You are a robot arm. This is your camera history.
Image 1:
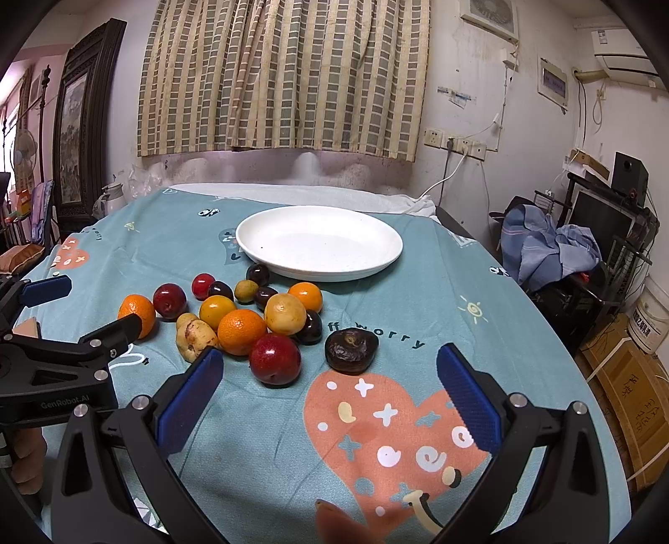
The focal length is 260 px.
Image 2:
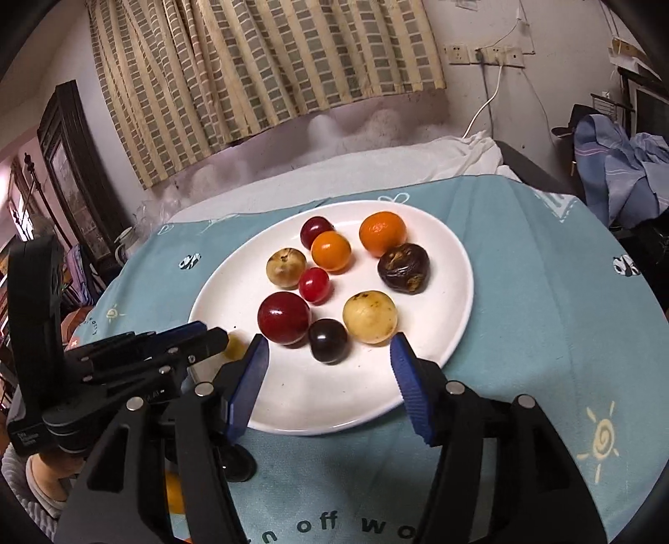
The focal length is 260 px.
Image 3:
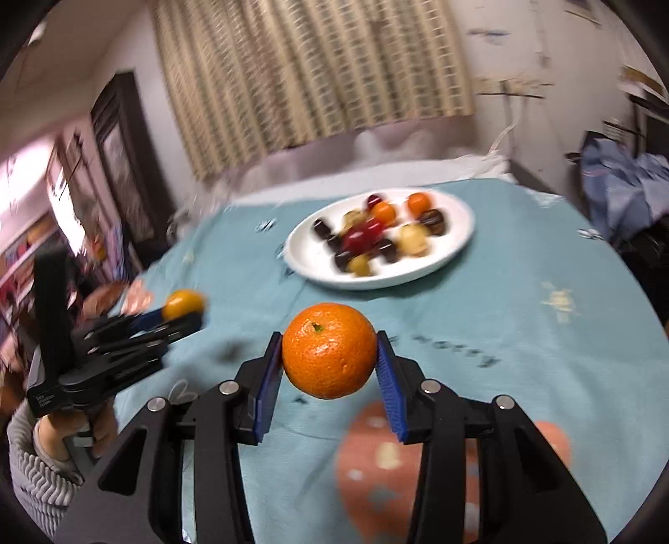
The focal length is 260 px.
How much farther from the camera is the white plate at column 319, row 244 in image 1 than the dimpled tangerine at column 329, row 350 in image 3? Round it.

13 in

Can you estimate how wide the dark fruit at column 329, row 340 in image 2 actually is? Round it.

1 in

